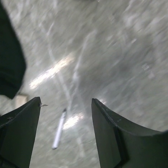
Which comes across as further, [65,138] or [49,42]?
[65,138]

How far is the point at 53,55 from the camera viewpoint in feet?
0.851

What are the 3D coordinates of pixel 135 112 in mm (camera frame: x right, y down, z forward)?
(97, 53, 272)

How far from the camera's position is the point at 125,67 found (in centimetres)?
26.0

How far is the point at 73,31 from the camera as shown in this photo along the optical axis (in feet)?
0.828

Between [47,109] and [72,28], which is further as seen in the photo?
[47,109]

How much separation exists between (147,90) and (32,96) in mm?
219

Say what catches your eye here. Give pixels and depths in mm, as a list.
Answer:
- marble table (129, 51): 256 mm
- thin white pen (59, 130): 273 mm

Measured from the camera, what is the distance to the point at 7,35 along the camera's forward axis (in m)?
0.244

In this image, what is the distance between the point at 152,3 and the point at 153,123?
0.212m

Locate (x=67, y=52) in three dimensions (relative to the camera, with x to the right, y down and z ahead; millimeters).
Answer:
(-31, -58, 258)

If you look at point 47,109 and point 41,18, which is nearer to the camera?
point 41,18

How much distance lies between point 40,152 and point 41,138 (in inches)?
1.24

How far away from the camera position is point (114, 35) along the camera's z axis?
25.3 centimetres

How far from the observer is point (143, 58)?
0.257 m

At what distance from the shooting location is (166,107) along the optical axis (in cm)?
27.0

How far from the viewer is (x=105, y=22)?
249 millimetres

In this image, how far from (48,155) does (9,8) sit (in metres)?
0.303
